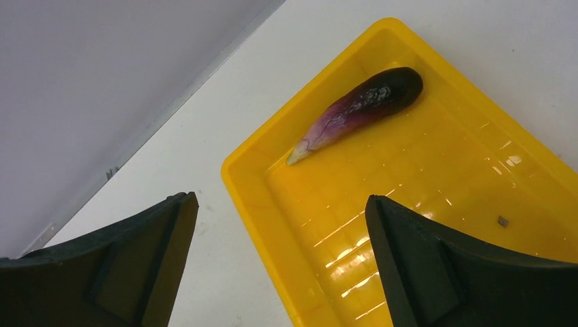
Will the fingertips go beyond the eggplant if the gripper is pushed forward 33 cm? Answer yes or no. yes
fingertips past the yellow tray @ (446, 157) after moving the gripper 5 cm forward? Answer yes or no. no
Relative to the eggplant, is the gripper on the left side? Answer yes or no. yes
